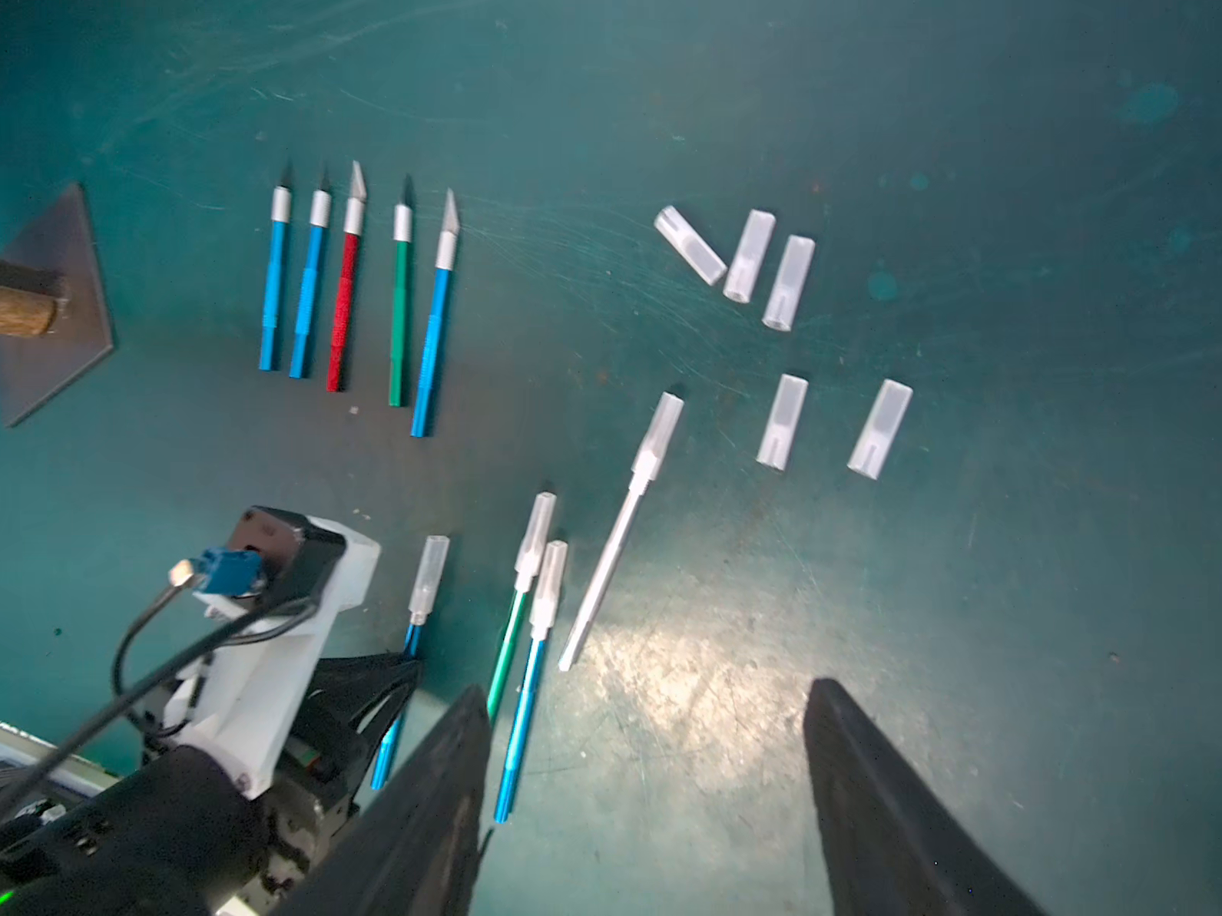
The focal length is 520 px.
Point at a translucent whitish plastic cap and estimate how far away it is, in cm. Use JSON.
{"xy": [434, 553], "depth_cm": 29.4}
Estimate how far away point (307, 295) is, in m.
0.333
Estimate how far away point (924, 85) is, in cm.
23.4
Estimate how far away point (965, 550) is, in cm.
22.1
